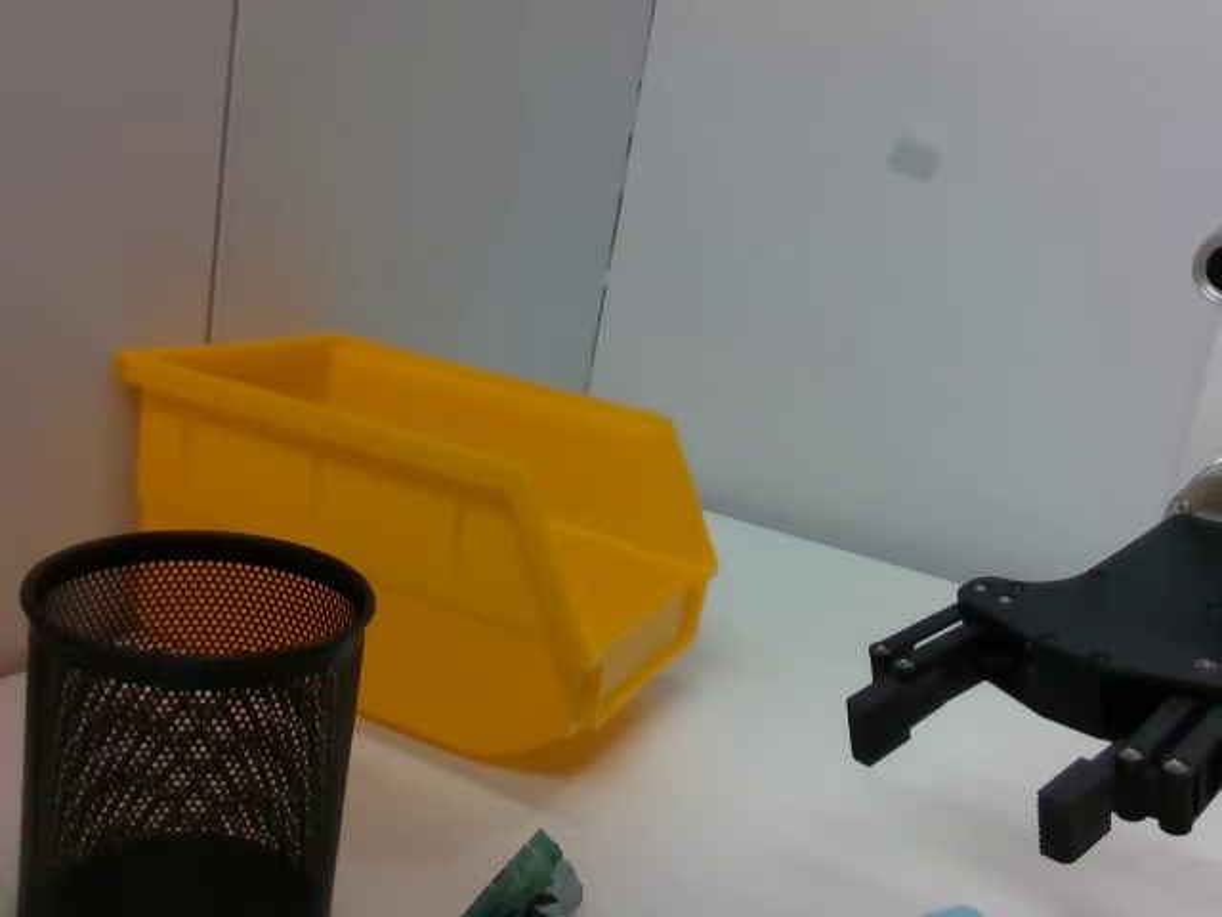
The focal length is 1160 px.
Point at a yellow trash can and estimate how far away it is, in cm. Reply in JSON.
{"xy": [442, 554], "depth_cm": 41.3}
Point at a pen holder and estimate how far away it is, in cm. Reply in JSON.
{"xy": [182, 726], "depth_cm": 26.1}
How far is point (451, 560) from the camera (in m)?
0.41
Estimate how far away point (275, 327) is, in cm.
53.9
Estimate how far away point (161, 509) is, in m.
0.47
